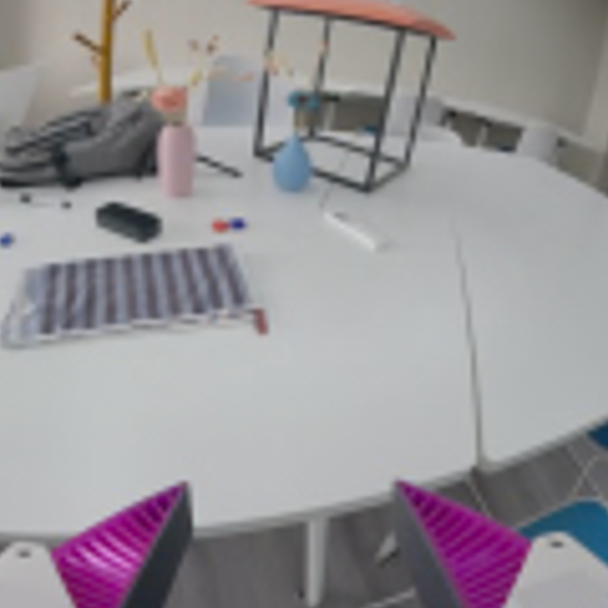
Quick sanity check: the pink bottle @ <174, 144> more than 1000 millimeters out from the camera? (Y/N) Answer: N.
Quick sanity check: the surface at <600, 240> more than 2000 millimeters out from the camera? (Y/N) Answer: N.
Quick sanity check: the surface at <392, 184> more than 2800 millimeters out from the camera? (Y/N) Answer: N.
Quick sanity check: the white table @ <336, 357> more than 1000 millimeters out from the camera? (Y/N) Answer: N.
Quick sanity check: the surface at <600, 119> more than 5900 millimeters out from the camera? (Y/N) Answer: N.
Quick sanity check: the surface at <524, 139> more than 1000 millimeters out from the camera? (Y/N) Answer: Y.
